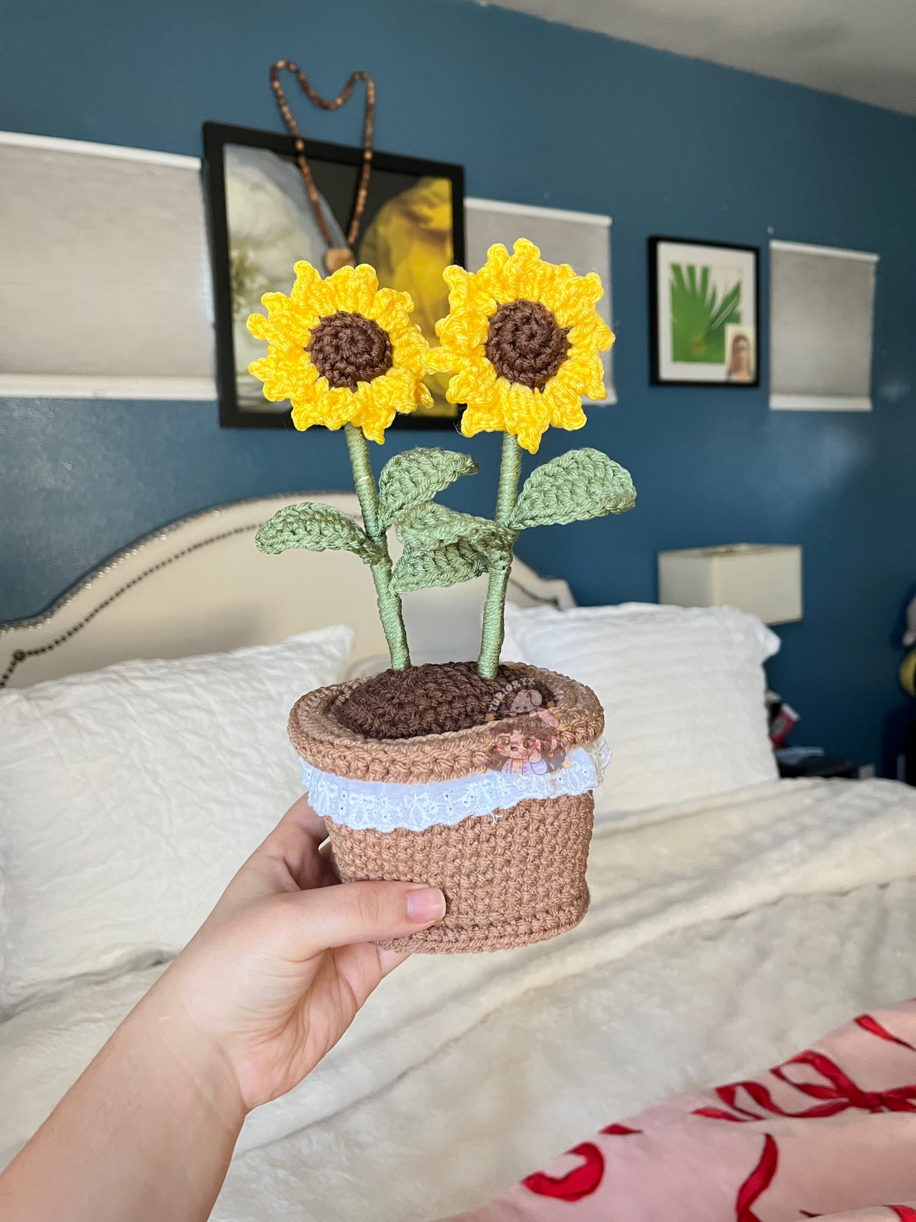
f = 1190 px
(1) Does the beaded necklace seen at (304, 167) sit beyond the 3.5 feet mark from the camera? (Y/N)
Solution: Y
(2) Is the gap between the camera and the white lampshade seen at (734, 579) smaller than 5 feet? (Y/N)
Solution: N
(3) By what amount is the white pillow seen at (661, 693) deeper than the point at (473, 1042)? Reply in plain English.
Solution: Roughly 2.2 feet farther from the camera.
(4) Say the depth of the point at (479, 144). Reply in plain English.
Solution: 8.0 feet from the camera.
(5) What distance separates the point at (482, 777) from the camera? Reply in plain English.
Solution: It's roughly 3.2 feet from the lens.
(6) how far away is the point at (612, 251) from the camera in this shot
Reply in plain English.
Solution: The point at (612, 251) sits about 8.7 feet away.
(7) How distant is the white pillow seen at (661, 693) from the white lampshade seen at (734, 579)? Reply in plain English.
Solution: Close to 2.2 feet.
